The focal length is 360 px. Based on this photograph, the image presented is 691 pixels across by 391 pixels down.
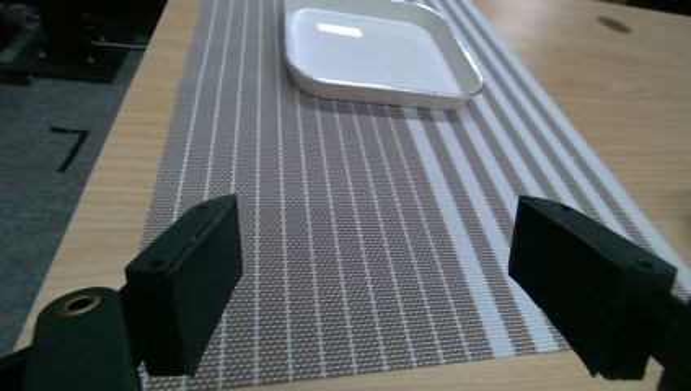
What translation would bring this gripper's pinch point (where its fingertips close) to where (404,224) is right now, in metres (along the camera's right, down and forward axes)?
(0.022, 0.008, 0.078)

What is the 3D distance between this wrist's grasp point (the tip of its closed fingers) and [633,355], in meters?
0.069

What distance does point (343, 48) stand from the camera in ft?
0.968

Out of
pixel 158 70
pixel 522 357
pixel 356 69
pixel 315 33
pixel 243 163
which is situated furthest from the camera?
pixel 315 33

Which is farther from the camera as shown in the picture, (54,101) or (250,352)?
(54,101)

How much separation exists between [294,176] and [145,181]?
7.5 cm

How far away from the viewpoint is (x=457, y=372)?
0.147m

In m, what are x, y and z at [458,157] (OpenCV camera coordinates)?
(0.075, -0.026, 0.236)

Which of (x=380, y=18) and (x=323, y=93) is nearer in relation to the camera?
(x=323, y=93)

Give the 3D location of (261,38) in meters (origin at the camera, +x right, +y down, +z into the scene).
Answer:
(-0.067, -0.126, 0.281)

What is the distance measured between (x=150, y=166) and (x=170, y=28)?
14.3 cm

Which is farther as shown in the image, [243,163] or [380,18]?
[380,18]

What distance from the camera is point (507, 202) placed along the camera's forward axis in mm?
217

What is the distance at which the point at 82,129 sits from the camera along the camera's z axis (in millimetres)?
1020

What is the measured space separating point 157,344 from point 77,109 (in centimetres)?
129.8

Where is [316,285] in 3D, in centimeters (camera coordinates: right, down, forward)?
(-1.3, 4.1, 15.9)

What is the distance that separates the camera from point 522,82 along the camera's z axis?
0.322 metres

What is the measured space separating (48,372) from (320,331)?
10.9 cm

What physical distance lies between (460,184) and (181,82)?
0.625 ft

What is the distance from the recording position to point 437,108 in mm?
263

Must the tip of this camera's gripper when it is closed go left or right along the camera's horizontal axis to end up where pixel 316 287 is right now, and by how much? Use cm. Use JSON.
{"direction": "left", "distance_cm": 2.2}

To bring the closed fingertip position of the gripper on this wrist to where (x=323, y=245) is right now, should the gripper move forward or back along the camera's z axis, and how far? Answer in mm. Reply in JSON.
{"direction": "forward", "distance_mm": 60}

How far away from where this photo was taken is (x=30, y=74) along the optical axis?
111.1 centimetres

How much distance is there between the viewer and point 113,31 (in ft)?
4.326

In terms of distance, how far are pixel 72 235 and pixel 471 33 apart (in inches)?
14.98

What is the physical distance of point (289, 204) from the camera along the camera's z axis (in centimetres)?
18.4

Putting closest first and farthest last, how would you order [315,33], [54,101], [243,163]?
[243,163], [315,33], [54,101]
